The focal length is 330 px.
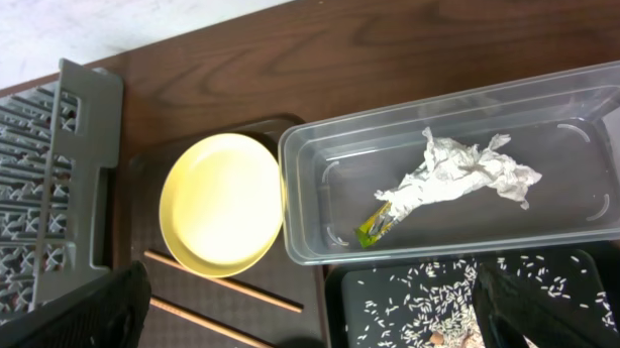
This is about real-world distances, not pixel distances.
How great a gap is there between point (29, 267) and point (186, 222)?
0.942ft

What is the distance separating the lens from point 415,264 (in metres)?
0.36

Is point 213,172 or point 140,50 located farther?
point 140,50

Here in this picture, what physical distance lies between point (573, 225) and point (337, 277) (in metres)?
0.24

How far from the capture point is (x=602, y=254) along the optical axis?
30.8 centimetres

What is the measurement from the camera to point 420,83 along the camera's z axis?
0.40 m

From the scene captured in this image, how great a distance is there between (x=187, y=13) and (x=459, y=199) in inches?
18.08

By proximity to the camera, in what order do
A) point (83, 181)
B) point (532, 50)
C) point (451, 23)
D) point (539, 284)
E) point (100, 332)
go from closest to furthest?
point (100, 332), point (539, 284), point (532, 50), point (451, 23), point (83, 181)

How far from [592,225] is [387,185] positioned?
0.645 ft

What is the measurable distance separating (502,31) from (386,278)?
1.040ft

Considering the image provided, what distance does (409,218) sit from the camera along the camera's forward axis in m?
0.36

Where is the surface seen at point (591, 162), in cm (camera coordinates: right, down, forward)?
(27.9, -1.1, 32.5)

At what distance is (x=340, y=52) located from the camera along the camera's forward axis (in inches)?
17.28

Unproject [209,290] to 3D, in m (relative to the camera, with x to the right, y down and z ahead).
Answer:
(-0.130, 0.150, 0.422)

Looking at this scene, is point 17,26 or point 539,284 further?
point 17,26

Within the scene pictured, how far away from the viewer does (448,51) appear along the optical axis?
396 millimetres

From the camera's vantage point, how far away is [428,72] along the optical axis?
15.64 inches

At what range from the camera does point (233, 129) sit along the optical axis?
46.3cm

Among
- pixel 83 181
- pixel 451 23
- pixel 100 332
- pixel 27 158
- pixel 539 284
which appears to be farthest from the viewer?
pixel 27 158

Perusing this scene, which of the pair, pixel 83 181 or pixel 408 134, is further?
pixel 83 181

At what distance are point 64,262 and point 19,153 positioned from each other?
0.930 ft

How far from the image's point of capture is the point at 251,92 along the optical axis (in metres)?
0.47

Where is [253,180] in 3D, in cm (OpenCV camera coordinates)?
(-7.4, 0.8, 43.3)
